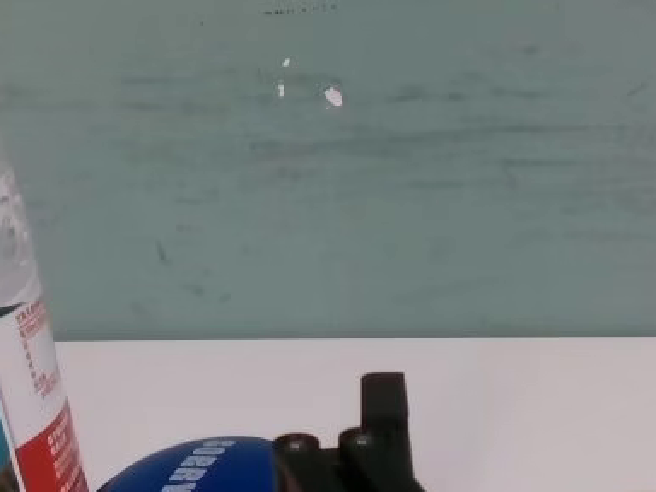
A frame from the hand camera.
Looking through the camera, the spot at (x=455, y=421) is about 43.2 cm away.
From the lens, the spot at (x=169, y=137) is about 53.1 cm away.
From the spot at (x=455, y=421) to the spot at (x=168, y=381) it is 15.6 cm.
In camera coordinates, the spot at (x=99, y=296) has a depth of 57.9 cm.
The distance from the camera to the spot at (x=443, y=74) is 47.7 cm.
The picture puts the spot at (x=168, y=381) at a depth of 51.4 cm.
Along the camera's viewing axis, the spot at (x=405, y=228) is 50.9 cm out.
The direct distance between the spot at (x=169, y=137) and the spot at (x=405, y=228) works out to 13.0 cm.
